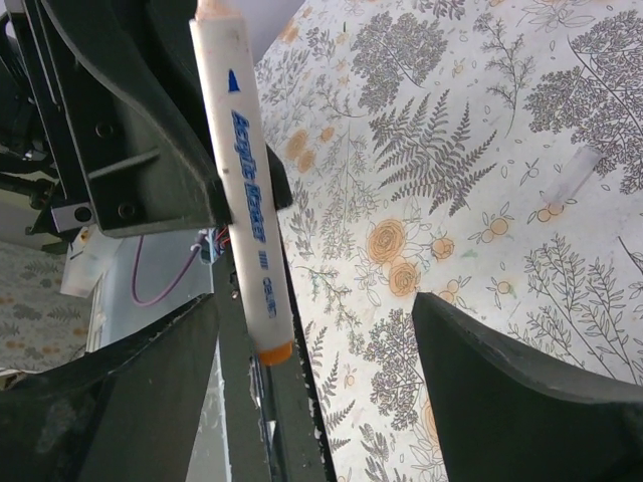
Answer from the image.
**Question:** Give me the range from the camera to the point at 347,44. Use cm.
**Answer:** 51.9cm

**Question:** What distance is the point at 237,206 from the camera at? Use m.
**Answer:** 0.107m

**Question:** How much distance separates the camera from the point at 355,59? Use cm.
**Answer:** 49.6cm

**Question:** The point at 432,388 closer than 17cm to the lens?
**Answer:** yep

